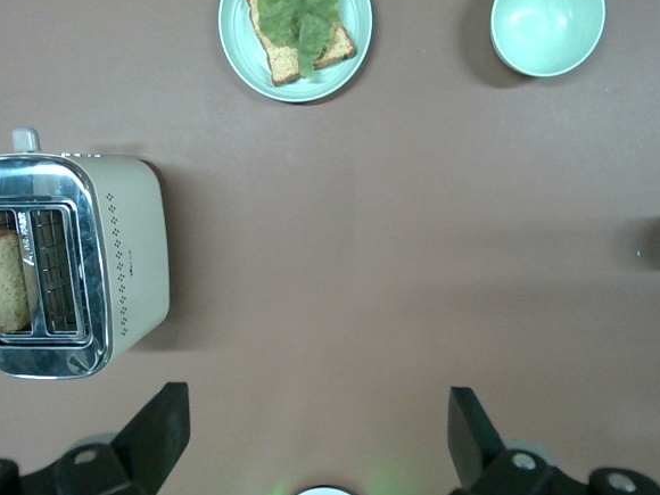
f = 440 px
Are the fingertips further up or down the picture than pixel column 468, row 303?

down

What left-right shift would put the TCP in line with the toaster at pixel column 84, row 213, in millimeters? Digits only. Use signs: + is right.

-265

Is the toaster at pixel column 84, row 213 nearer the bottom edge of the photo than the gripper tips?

no

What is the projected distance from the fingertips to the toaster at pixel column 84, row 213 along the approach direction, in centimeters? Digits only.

30.1

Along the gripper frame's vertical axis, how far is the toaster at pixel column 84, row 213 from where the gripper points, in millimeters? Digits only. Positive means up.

68

